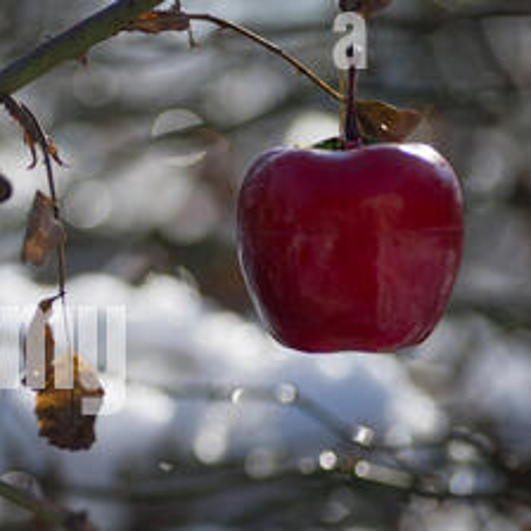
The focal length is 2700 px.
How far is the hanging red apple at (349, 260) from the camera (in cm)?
59.8
